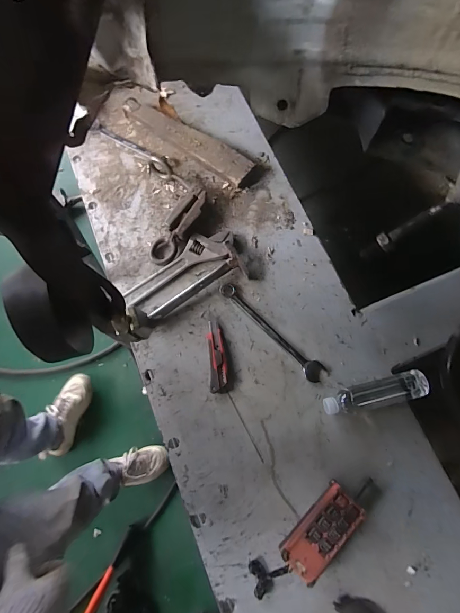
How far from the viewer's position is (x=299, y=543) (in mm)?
581

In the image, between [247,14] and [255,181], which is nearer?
[247,14]

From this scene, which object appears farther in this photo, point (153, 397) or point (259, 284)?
point (259, 284)

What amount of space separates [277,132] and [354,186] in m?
0.397

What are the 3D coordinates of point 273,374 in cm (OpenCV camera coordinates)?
(9.5, 14.8, 70.5)

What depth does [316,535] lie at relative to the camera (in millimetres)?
590

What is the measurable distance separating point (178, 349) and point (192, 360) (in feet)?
0.129

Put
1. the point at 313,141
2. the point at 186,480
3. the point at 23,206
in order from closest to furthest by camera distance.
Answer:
the point at 23,206, the point at 186,480, the point at 313,141

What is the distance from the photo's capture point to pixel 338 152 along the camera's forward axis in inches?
52.44

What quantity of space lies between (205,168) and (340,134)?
0.753 m

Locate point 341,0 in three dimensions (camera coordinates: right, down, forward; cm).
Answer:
(11.6, -31.9, 33.9)

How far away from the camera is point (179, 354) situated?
0.714 meters

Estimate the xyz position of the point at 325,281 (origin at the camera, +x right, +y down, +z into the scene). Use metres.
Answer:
(0.226, -0.060, 0.769)

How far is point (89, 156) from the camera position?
33.63 inches

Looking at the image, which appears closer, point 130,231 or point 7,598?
point 7,598

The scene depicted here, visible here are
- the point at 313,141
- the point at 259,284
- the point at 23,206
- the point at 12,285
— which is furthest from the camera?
the point at 313,141

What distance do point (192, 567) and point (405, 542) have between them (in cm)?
73.0

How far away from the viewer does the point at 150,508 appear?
3.640 ft

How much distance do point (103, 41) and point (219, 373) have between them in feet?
1.902

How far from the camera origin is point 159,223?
79.9cm

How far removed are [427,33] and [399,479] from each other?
0.719 meters

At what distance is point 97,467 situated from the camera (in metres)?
0.951

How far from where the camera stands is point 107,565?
3.334 ft
